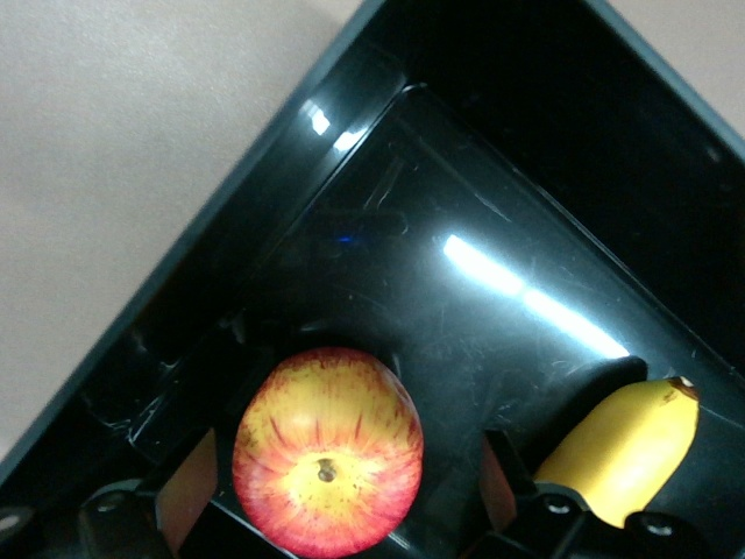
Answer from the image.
What tool-frame translation puts the tip on the banana located at <617, 459>? I need it in centimetres.
11.3 cm to the right / 1.4 cm down / 2.5 cm forward
Find the gripper displacement, left-right and up-down in the camera view, that aligns it with the apple located at <330, 448>. I need it in centimetres.
0.5 cm to the left / 0.8 cm up
